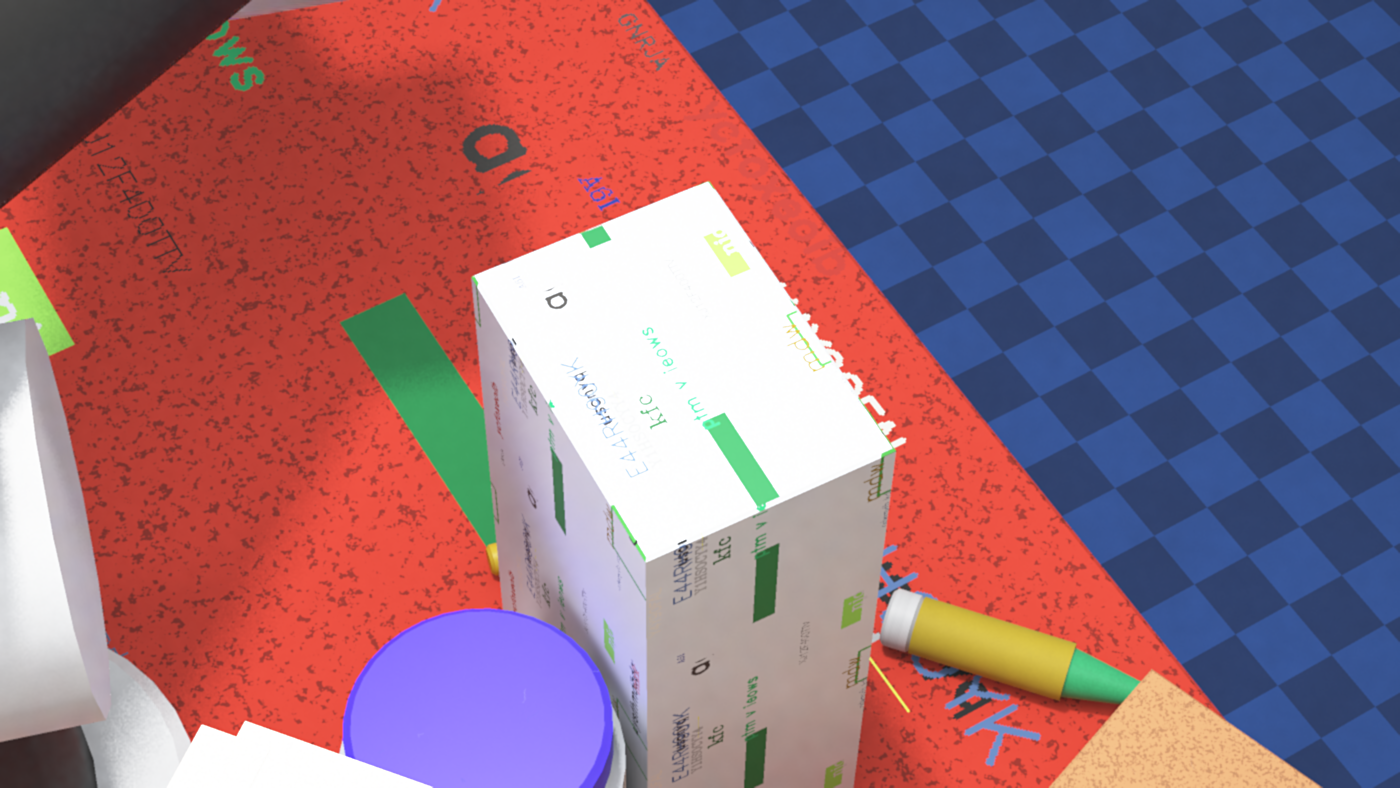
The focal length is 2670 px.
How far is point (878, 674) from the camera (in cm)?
74.7
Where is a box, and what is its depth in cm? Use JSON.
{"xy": [687, 494], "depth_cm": 57.7}
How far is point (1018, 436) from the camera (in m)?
1.619
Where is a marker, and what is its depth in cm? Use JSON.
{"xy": [1000, 650], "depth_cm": 73.4}
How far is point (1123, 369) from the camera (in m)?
1.650
